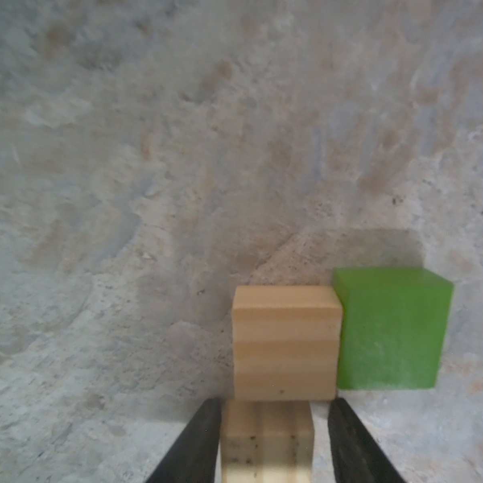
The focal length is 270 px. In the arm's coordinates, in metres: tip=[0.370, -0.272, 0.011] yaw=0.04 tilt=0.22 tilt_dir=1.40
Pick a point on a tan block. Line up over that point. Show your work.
Tan block: at (265, 443)
Where the gripper would land: (273, 414)
Offset right in the image ≈ -0.003 m
Offset up in the image ≈ 0.002 m
Image right, in the arm's axes = (cos(yaw), sin(yaw)) = (cos(0.04), sin(0.04)) = (0.999, 0.040)
Image up, in the arm's axes = (-sin(yaw), cos(yaw)) = (-0.040, 0.999)
Move = offset right × image right + offset up × image up = -0.003 × (0.999, 0.040) + 0.002 × (-0.040, 0.999) = (-0.003, 0.002) m
New position = tip + move = (0.370, -0.272) + (-0.003, 0.002) = (0.367, -0.270) m
Distance to move = √((-0.003)² + 0.002²) = 0.004 m
Lined up before the move (within 0.02 m)? 0.004 < 0.02, so yes
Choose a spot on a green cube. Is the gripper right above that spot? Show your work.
Green cube: at (391, 330)
Where the gripper would land: (273, 414)
Offset right in the image ≈ 0.032 m
Offset up in the image ≈ 0.036 m
Image right, in the arm's axes = (cos(yaw), sin(yaw)) = (cos(0.04), sin(0.04)) = (0.999, 0.040)
Image up, in the arm's axes = (-sin(yaw), cos(yaw)) = (-0.040, 0.999)
Move = offset right × image right + offset up × image up = 0.032 × (0.999, 0.040) + 0.036 × (-0.040, 0.999) = (0.031, 0.037) m
New position = tip + move = (0.370, -0.272) + (0.031, 0.037) = (0.401, -0.235) m
Distance to move = √(0.031² + 0.037²) = 0.048 m
Lined up (within 0.02 m)? 0.048 ≥ 0.02, so no
